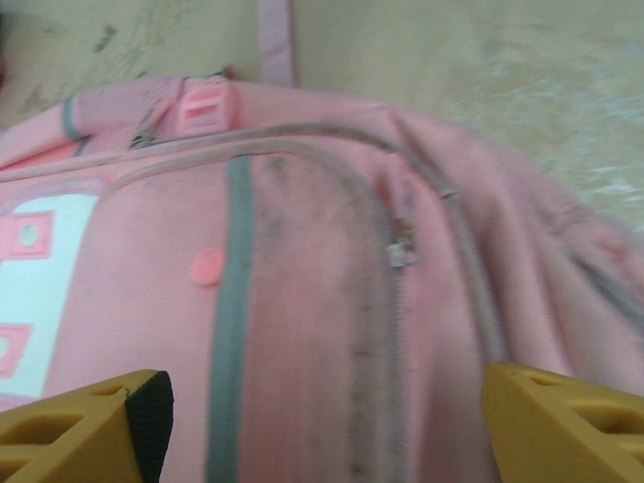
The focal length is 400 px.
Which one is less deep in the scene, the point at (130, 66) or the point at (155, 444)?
point at (155, 444)
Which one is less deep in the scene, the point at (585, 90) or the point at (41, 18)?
point at (585, 90)
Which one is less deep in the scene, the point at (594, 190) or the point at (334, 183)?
point at (334, 183)
